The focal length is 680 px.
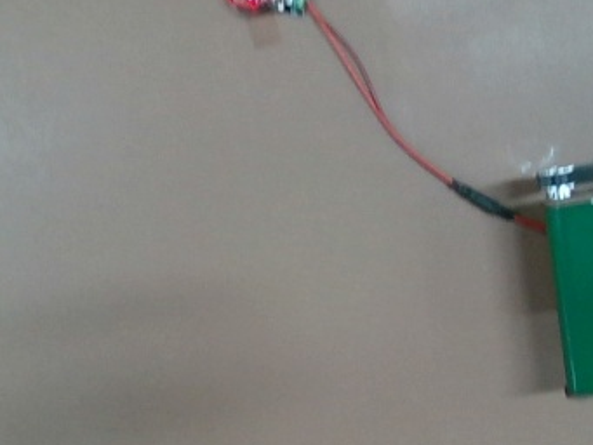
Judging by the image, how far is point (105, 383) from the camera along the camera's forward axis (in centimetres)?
60.3

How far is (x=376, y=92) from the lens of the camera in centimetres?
56.2

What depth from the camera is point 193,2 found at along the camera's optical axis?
0.559 m

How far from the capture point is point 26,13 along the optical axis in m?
0.566

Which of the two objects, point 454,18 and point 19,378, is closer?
point 454,18

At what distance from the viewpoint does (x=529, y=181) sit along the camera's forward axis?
1.852ft

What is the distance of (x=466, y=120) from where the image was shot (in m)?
0.561

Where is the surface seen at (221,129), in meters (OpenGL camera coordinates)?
(-0.063, 0.078, -0.571)

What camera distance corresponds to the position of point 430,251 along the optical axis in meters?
0.576

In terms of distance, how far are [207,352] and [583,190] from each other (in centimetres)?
33.8

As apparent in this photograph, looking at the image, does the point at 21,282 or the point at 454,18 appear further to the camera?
the point at 21,282

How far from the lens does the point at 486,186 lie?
56.7 centimetres

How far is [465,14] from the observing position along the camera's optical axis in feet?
1.806

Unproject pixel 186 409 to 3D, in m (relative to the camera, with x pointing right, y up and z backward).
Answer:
(-0.099, -0.168, -0.602)

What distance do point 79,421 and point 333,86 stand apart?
1.232ft

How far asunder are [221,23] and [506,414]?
41.7 centimetres

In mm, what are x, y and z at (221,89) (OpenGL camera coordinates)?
(-63, 111, -567)

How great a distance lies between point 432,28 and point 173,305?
0.321 m

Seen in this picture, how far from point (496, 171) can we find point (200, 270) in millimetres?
265

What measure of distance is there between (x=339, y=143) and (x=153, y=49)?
17.4 cm

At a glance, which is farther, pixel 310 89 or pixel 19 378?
pixel 19 378
